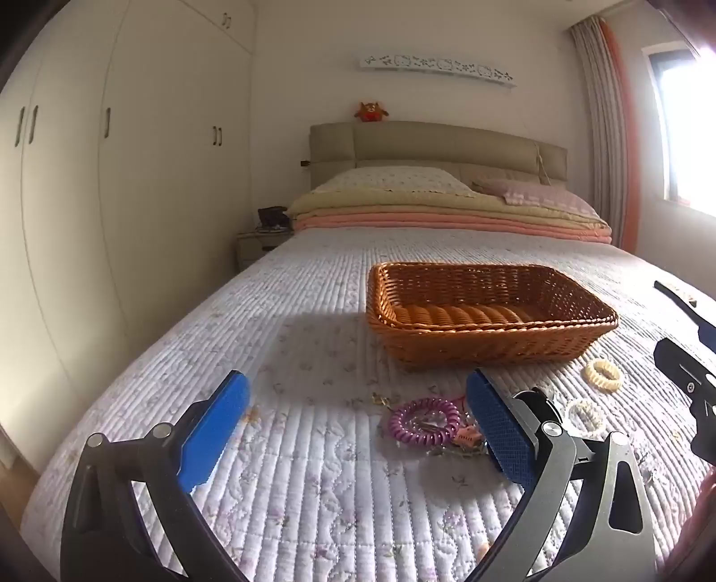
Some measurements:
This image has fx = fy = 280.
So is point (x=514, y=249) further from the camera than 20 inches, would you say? yes
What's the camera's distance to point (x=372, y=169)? around 1.201 meters
